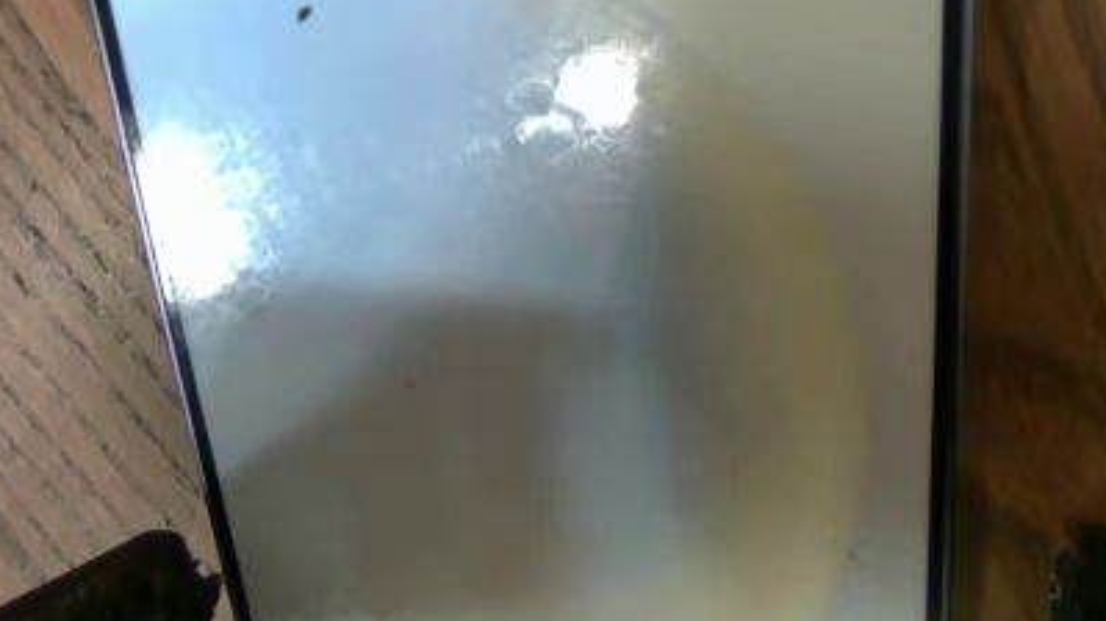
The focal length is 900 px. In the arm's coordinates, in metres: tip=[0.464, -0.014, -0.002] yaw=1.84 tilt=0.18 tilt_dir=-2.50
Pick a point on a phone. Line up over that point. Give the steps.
Phone: pixel (536, 12)
Going straight down, the gripper lands at: (631, 586)
Offset right in the picture ≈ -0.008 m
Offset up in the picture ≈ 0.058 m
Picture right, in the arm's axes = (cos(yaw), sin(yaw)) = (cos(1.84), sin(1.84)) = (-0.266, 0.964)
Picture up, in the arm's axes = (-sin(yaw), cos(yaw)) = (-0.964, -0.266)
Move = offset right × picture right + offset up × picture up = -0.008 × (-0.266, 0.964) + 0.058 × (-0.964, -0.266) = (-0.054, -0.023) m
Target = tip + move = (0.464, -0.014) + (-0.054, -0.023) = (0.410, -0.037) m
Distance to move = √((-0.054)² + (-0.023)²) = 0.059 m
Lined up before moving (within 0.02 m)? 0.059 ≥ 0.02, so no
